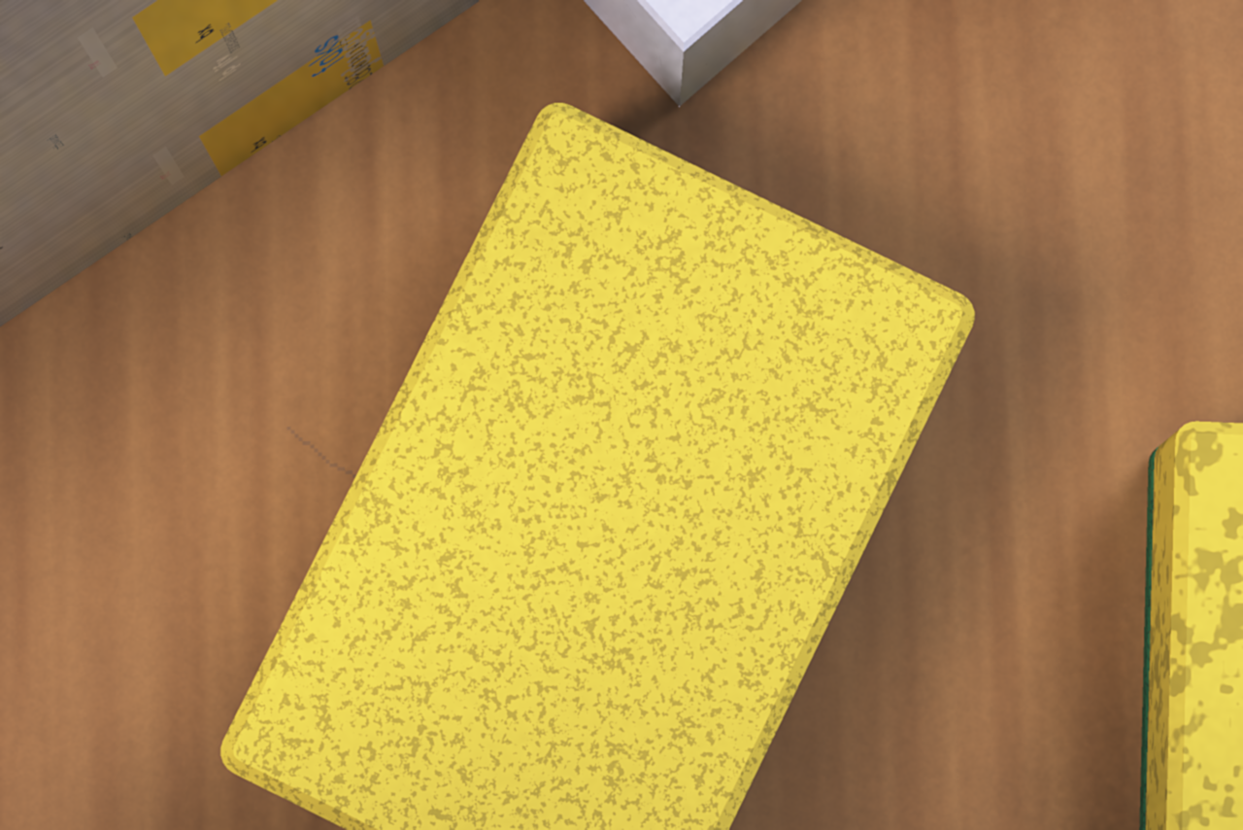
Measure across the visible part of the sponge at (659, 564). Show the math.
Physical size ≈ 7.1 cm
Edge pixels: (379, 428), (819, 642)
Apparent size = √((819 − 379)² + (642 − 428)²) = 489 px
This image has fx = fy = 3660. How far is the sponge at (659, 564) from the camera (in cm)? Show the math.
Depth = focal length × physical size ÷ apparent size = 3660 × 7.1 ÷ 489 = 53.1 cm
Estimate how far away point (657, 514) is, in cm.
52.9
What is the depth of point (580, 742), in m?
0.525
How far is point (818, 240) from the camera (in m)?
0.534
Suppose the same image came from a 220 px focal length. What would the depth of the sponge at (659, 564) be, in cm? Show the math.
Depth = focal length × physical size ÷ apparent size = 220 × 7.1 ÷ 489 = 3.2 cm
